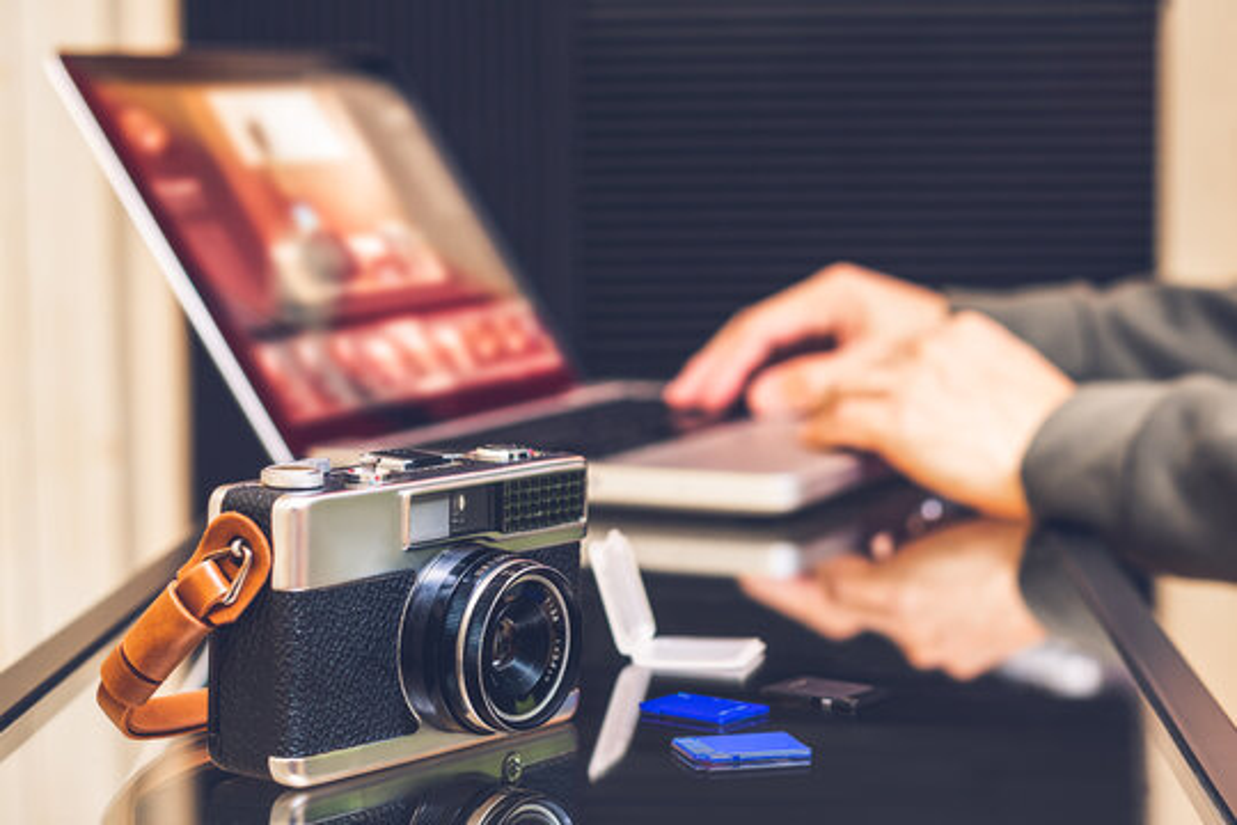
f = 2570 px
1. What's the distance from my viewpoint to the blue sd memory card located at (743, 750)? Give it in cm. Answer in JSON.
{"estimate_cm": 68}
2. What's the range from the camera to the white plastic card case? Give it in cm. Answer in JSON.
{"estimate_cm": 80}
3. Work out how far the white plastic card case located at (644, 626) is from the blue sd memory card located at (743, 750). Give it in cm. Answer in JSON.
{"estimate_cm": 12}
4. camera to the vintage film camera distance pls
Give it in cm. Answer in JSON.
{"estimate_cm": 68}
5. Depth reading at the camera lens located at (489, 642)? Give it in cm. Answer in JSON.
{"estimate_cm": 68}
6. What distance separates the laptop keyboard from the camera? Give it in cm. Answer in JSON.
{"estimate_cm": 117}
